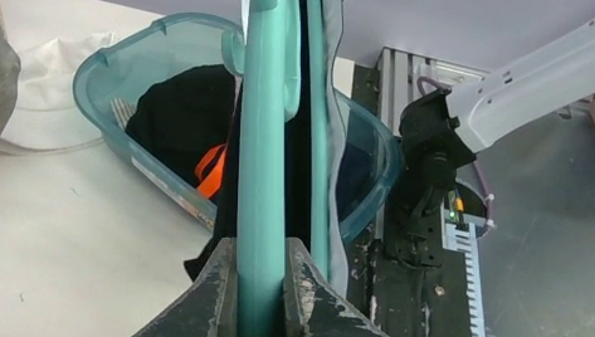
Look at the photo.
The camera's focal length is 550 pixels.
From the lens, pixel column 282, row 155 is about 0.126 meters away.
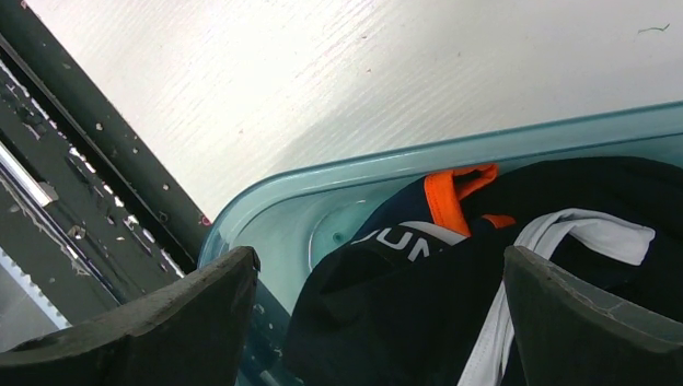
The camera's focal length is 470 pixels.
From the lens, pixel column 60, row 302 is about 0.404 meters away.
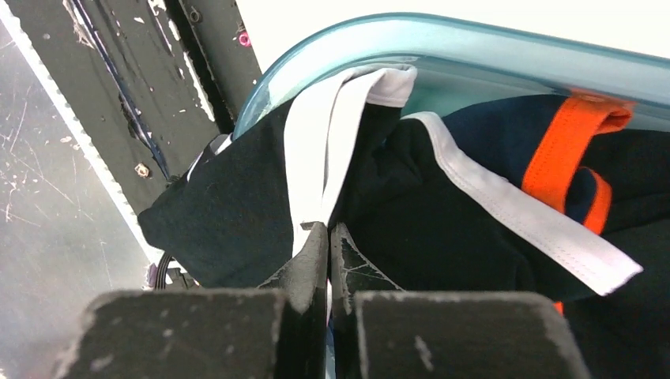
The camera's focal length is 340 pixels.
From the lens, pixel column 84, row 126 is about 0.267 meters away.
